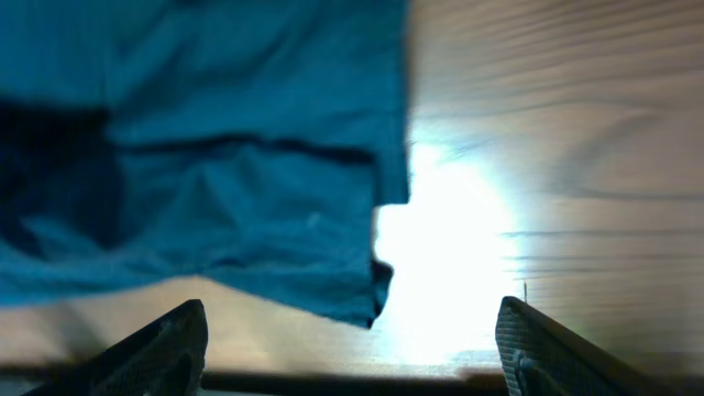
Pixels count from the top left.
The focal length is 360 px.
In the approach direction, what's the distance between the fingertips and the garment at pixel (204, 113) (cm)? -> 16.1
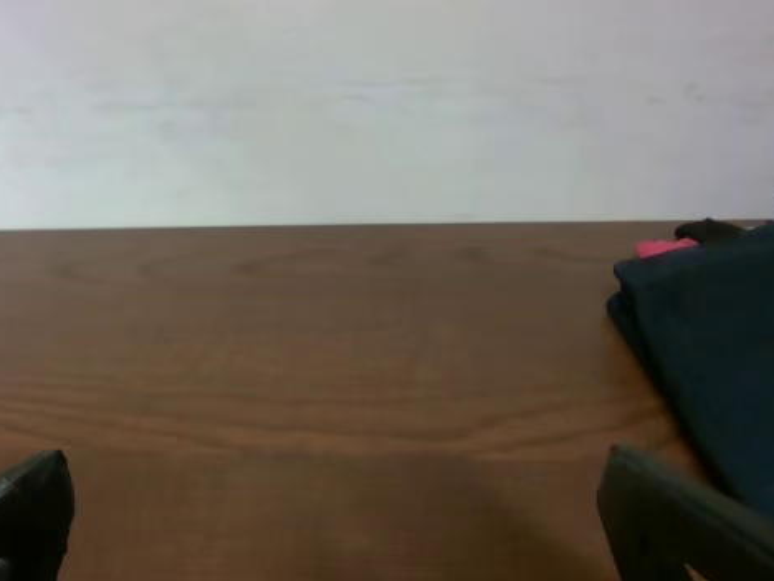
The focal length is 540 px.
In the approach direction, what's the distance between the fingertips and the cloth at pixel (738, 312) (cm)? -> 23.8
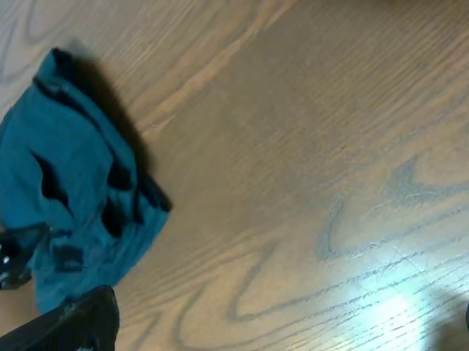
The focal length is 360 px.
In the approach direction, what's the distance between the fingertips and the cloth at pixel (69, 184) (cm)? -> 32.6
